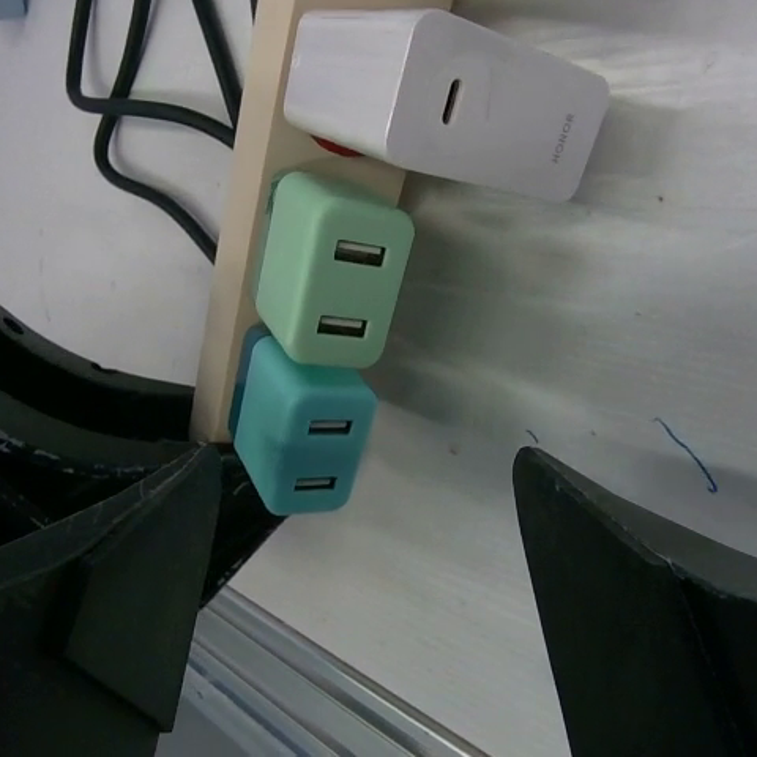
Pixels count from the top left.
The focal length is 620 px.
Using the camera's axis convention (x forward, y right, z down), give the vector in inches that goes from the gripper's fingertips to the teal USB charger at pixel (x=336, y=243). -0.4, -0.3, -2.0
